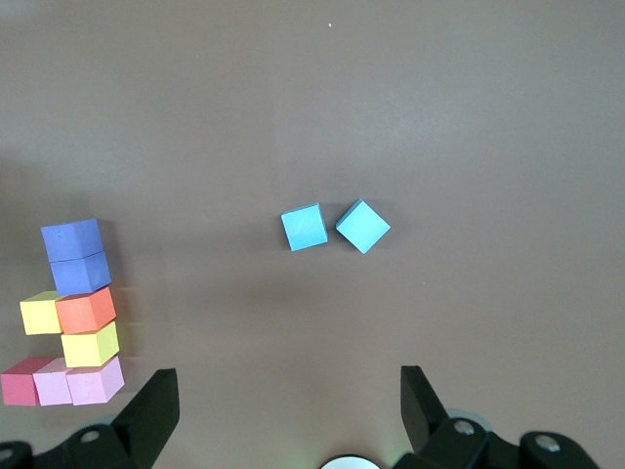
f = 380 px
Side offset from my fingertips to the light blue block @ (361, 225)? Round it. Right 9 centimeters.
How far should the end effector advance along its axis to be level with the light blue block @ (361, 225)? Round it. 43 centimeters.
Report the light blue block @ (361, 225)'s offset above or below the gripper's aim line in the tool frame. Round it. Up 3 centimeters.
